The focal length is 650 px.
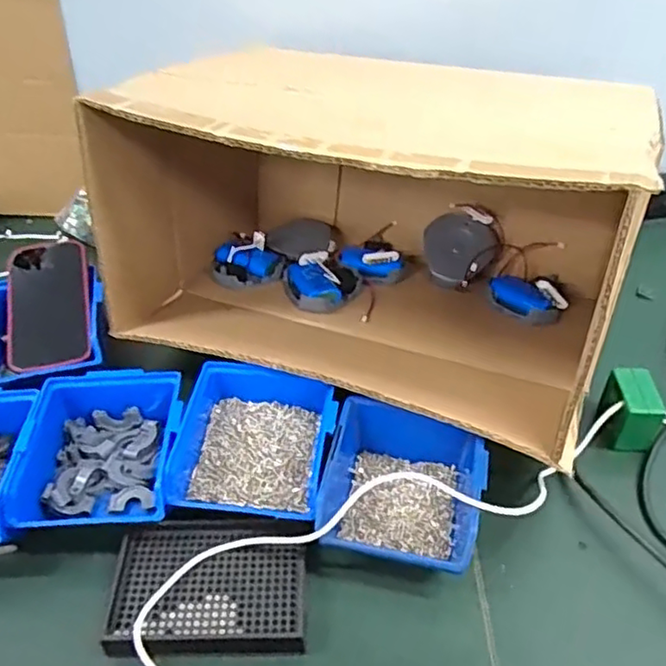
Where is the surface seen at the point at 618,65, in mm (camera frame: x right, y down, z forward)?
(401, -376, 908)

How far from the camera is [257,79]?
568 mm

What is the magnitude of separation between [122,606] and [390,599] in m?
0.19

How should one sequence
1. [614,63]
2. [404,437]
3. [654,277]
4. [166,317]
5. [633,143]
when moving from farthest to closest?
[614,63]
[654,277]
[166,317]
[404,437]
[633,143]

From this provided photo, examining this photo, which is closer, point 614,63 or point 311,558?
point 311,558

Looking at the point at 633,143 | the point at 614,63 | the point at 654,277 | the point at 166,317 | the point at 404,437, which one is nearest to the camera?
the point at 633,143

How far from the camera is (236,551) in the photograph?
48.5cm

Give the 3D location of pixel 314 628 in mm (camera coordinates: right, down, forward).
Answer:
(-13, 202, 447)

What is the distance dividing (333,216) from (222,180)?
144 millimetres

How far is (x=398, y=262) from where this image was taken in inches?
27.88

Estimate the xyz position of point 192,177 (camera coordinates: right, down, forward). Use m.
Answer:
(-0.145, -0.162, 0.663)

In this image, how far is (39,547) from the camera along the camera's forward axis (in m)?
0.51

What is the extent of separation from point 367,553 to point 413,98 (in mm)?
367

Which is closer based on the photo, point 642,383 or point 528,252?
point 642,383

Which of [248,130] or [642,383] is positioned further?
[642,383]

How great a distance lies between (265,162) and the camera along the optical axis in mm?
773

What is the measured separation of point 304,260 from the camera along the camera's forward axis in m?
0.70

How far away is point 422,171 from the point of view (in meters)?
0.41

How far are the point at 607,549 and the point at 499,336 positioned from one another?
22.1cm

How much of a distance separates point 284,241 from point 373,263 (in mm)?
120

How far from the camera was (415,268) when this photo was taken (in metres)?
0.74

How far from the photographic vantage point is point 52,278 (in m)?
1.27

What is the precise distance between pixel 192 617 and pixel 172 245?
13.88 inches
